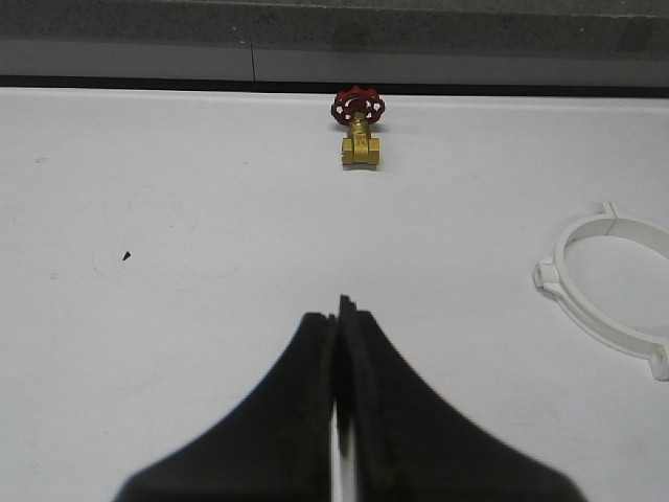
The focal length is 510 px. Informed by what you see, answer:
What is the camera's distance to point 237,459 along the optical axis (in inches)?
2.50

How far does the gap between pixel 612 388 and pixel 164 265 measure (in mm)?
327

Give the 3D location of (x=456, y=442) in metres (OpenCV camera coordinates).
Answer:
(0.016, 0.028, 0.068)

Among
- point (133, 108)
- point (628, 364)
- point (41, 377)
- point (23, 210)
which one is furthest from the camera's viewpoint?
point (133, 108)

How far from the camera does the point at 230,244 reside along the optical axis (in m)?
0.412

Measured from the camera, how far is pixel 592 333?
1.202 ft

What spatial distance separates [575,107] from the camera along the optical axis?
0.559 metres

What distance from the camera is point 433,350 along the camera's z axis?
35.5cm

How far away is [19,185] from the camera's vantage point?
1.459ft

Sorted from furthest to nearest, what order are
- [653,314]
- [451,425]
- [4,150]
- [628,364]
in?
[4,150] → [653,314] → [628,364] → [451,425]

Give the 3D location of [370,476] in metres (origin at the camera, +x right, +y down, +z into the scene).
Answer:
(0.004, 0.031, 0.063)

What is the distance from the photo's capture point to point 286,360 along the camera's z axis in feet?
0.317

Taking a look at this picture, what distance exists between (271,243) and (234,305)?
6.5cm

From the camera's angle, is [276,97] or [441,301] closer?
[441,301]

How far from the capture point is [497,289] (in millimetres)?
393

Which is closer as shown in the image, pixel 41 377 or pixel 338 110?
pixel 41 377

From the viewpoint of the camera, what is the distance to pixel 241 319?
1.200 feet

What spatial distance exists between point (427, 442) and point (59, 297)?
1.213ft

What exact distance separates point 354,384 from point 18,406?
0.314 metres

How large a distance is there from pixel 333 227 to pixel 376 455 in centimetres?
36.4

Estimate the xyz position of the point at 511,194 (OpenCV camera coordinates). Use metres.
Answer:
(0.159, -0.031, 0.465)

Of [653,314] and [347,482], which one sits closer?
[347,482]

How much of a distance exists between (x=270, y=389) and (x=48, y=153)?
0.474 meters
